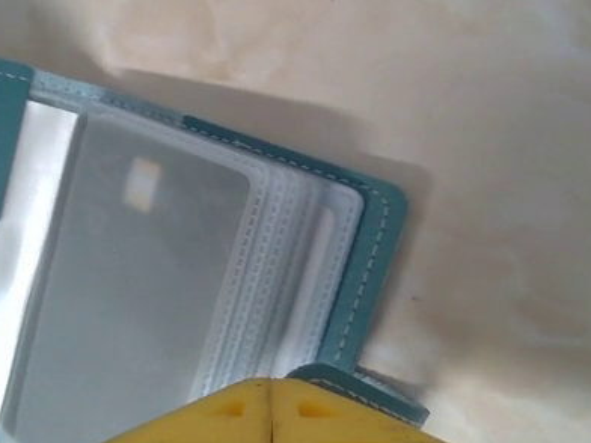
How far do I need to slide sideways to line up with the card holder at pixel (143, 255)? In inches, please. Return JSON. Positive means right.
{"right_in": -1.1}
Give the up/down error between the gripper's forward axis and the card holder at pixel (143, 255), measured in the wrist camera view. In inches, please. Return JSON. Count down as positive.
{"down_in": -0.1}
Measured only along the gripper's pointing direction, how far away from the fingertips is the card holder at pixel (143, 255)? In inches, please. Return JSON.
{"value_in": 1.6}
